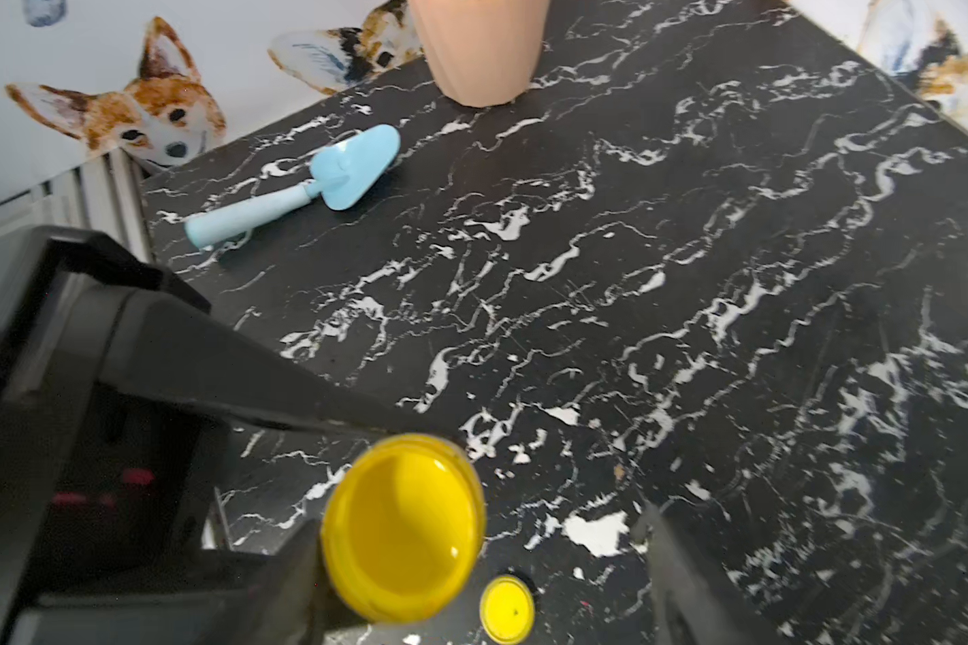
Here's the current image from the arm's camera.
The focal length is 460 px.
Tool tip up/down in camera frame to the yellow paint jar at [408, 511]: up
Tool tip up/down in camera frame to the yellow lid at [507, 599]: down
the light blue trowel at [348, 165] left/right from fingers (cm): left by 13.6
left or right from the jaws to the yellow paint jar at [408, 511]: left
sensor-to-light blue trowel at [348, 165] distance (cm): 42.6
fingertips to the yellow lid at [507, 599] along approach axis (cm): 11.1
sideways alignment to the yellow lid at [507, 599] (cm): right by 0.9
